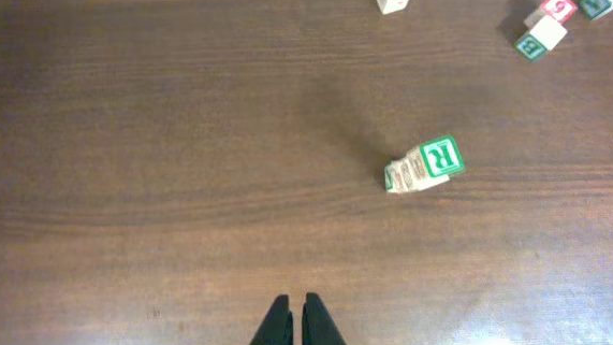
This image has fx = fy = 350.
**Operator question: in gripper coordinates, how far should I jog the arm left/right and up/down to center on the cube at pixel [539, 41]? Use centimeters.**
right: 27.0 cm, up: 5.0 cm

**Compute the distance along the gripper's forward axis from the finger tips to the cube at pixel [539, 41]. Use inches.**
about 14.0 in

